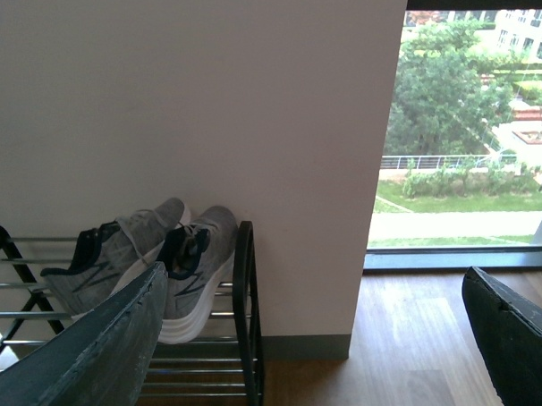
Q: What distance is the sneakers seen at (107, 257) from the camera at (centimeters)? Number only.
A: 46.0
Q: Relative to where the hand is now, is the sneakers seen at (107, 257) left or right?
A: left
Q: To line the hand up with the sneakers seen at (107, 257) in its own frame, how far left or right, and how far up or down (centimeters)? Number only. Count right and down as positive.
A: -24.1, 23.1
